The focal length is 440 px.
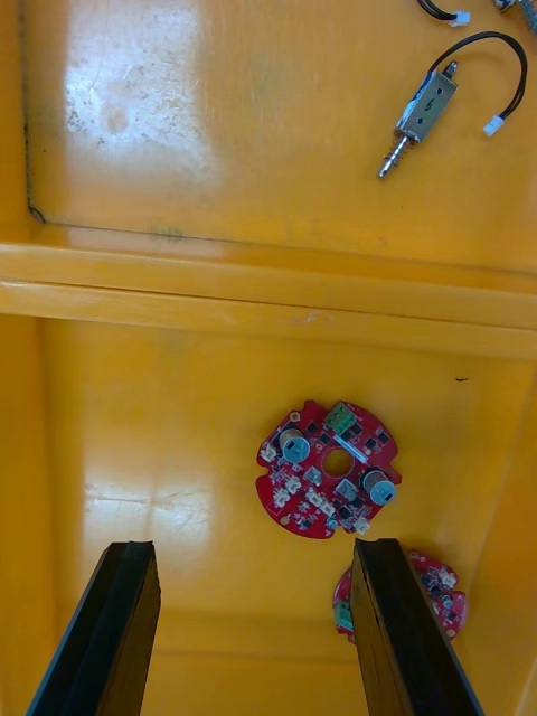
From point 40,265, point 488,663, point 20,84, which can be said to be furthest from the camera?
point 488,663

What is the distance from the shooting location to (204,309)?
0.189 m

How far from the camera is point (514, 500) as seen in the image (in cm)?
28.4

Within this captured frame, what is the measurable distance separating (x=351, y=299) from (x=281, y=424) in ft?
0.357

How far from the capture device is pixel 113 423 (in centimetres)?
27.5

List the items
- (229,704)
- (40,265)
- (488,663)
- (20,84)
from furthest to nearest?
(229,704) → (488,663) → (20,84) → (40,265)

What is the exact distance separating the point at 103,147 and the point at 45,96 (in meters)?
0.036

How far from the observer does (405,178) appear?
23.5 centimetres

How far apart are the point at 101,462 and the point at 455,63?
298mm

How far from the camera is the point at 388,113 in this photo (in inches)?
8.88

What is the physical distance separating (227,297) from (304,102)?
0.116 metres

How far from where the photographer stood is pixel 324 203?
239 millimetres

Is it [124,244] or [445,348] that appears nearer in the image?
[445,348]

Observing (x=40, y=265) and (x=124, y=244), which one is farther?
(x=124, y=244)

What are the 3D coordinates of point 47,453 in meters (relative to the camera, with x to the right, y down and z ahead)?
(-0.135, 0.068, 0.280)

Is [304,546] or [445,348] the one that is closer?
[445,348]

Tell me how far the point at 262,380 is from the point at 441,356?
0.109 m

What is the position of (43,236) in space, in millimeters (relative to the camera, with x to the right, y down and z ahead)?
(-114, -59, 233)

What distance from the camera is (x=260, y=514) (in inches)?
11.64

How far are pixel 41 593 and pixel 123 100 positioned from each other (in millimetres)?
310

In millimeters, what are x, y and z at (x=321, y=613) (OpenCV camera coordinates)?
(47, 197, 322)

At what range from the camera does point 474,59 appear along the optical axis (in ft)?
0.717

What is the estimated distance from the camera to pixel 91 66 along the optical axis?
21.7 cm
